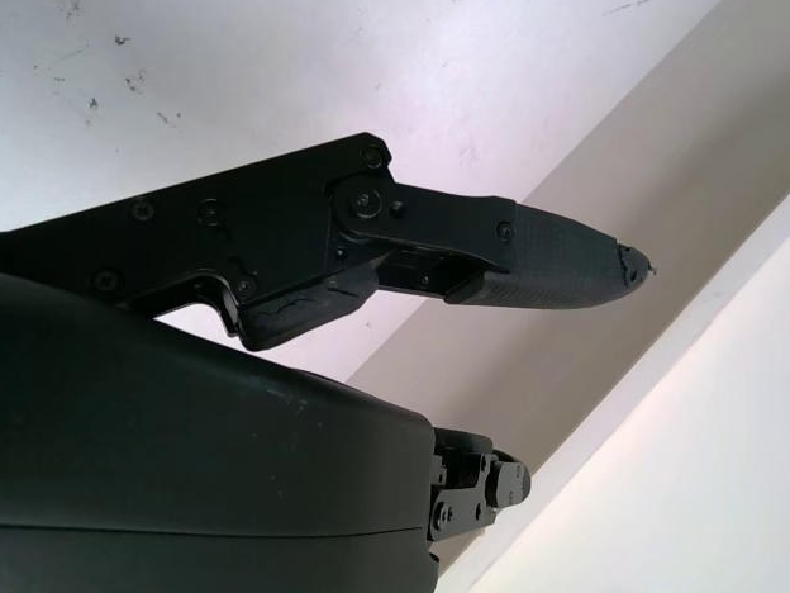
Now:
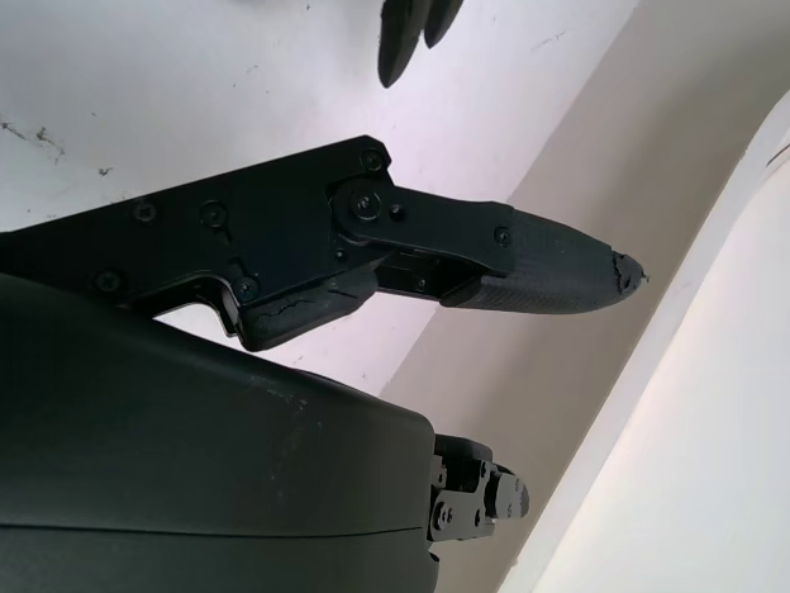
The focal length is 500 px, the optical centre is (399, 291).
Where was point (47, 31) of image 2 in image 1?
out of view
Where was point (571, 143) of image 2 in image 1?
[629, 125]
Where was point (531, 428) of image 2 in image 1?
[526, 407]
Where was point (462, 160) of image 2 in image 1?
[510, 118]
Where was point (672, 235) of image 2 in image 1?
[715, 241]
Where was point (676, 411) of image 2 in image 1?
[677, 419]
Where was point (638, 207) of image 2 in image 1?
[686, 205]
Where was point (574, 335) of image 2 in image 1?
[590, 323]
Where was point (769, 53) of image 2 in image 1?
out of view
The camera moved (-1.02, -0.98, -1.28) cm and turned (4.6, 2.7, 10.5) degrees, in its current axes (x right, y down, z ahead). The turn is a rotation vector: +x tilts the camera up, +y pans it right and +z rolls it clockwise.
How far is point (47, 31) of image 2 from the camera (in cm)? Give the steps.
Same point in image 1: out of view, so can't triangulate
Depth by eye ≈ 18.9 cm
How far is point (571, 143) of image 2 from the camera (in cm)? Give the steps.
Same point in image 1: (629, 125)
Lens distortion: small
Corrected for the turn = (629, 125) rotated by (-4.6, -2.7, -10.5) degrees = (567, 136)
Shift in y = 136 − 143 = -7 px, too small to triangulate
Depth by eye ≈ 90.0 cm
